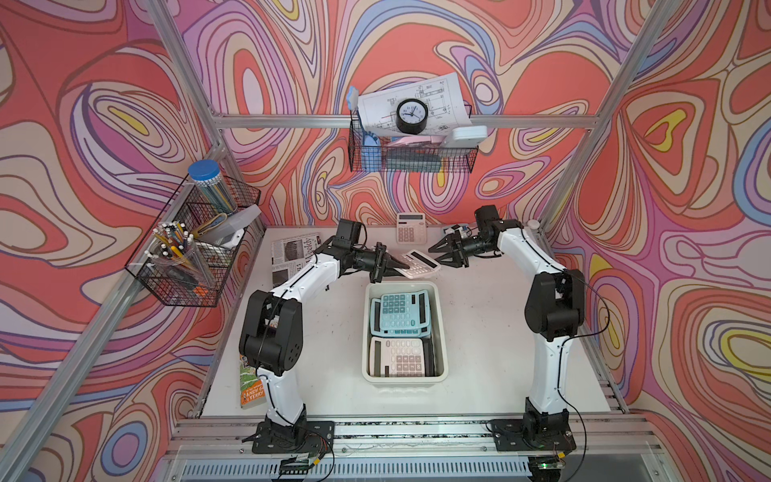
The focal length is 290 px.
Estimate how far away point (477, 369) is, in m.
0.865
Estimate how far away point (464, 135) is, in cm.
72.0
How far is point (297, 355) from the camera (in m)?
0.539
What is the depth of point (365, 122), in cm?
85.3
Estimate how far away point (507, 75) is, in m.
0.841
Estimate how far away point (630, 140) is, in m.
0.809
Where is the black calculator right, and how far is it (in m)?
(428, 348), 0.813 m
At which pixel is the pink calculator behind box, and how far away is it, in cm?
(388, 356), 79.8 cm
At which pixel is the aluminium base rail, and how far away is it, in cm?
(213, 435), 76.7 cm
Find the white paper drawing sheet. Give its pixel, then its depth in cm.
(443, 97), 84.4 cm
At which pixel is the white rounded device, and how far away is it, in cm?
(461, 134), 71.9 cm
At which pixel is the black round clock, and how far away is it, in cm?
(412, 113), 79.9 cm
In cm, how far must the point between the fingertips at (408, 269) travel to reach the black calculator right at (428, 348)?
22.5
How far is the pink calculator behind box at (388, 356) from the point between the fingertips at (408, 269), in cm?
24.1
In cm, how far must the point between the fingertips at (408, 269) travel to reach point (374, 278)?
10.4
